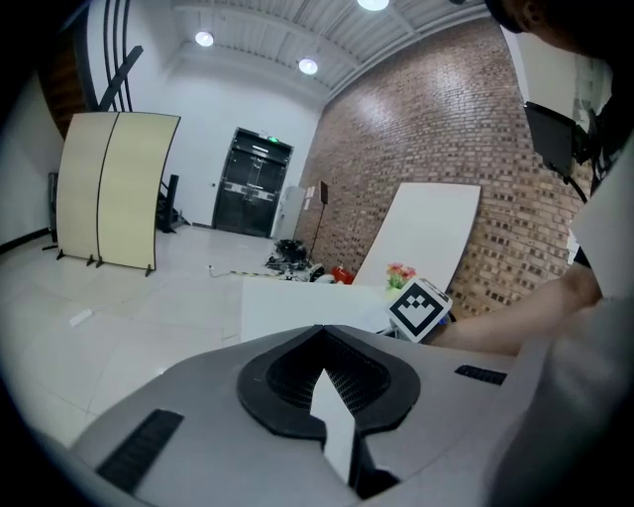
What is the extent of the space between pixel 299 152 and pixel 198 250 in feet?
14.193

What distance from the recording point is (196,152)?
311.4 cm

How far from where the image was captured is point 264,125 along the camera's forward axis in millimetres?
3745

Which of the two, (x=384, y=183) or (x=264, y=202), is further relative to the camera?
(x=264, y=202)

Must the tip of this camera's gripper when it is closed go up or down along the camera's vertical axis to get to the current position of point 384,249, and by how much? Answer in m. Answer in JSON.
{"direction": "up", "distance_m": 0.090}

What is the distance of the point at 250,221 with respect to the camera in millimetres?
4617

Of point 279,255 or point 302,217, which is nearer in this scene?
point 279,255

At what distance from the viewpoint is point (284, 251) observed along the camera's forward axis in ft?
10.893

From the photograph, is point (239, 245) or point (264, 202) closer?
point (239, 245)

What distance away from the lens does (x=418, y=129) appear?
1.390 metres

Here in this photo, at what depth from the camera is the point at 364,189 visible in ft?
7.159

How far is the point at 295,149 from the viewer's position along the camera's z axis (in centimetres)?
445.3

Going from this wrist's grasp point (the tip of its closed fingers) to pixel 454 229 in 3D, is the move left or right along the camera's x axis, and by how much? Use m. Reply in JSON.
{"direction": "right", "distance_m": 1.095}

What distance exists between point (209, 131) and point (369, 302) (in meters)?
5.656

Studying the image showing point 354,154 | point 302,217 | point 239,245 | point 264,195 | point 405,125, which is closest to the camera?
point 405,125

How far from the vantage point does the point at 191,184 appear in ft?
11.010

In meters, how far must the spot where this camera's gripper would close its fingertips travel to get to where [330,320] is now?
0.347

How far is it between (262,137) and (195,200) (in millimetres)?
2817

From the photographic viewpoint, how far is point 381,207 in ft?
6.090

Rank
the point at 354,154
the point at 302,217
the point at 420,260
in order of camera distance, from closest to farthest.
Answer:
the point at 420,260 → the point at 354,154 → the point at 302,217

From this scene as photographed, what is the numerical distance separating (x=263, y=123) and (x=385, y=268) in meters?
5.423

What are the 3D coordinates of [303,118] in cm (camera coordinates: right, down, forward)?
(-55.3, -467.1, 415.0)

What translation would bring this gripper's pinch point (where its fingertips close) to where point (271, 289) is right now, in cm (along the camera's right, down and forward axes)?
(-17.3, 7.5, 38.7)

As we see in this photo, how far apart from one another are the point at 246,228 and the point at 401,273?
4.956 metres

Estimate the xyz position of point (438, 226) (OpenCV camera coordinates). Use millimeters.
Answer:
(1037, -231, 1099)

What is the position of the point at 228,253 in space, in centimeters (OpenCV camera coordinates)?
(-180.0, 0.8, 269.2)

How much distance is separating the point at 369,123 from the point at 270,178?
3436mm
